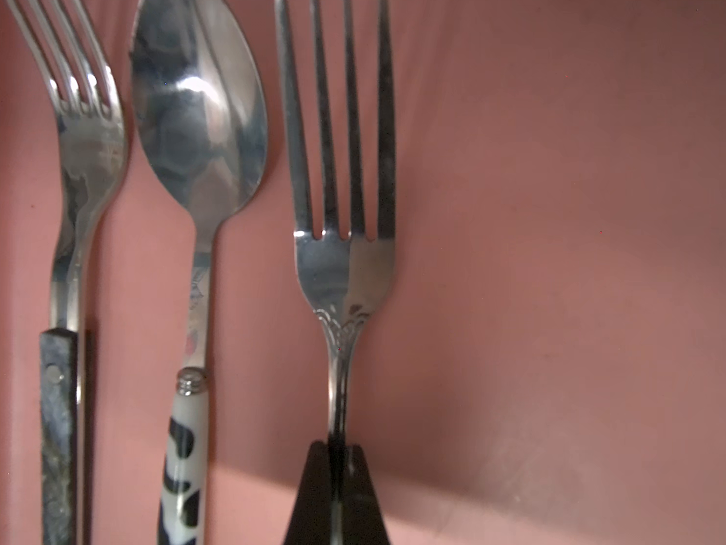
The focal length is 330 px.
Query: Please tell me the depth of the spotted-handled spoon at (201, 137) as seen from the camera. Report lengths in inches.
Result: Depth: 3.3 inches.
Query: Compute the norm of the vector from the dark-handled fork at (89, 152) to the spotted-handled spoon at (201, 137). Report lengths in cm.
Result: roughly 4.3 centimeters
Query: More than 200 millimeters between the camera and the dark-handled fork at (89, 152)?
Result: No
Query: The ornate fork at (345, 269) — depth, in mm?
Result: Somewhere near 85 millimeters.
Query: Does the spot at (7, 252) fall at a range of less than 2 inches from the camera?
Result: No
